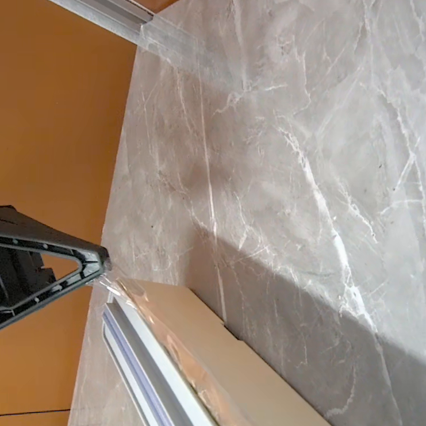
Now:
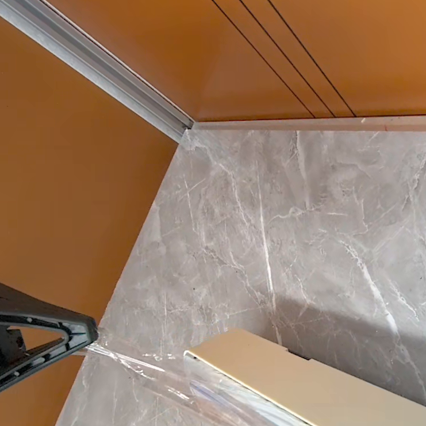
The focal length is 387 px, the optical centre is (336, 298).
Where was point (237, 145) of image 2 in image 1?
[180, 26]
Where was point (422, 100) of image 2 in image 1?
out of view
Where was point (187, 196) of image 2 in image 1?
[145, 111]
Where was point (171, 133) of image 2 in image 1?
[128, 35]
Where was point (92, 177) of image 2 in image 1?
[49, 109]
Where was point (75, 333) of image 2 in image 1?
moved
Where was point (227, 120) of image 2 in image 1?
out of view
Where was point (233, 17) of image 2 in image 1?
out of view
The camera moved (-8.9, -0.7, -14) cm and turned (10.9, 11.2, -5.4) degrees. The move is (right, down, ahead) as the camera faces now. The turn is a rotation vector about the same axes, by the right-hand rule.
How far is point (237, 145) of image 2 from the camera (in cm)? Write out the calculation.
Match in image 1: (180, 26)
Lens distortion: small, but non-square pixels can throw off triangulation
Depth by eye ≈ 58.7 cm
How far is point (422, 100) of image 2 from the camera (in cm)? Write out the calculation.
Match in image 1: out of view, so can't triangulate
Depth by eye ≈ 41.2 cm
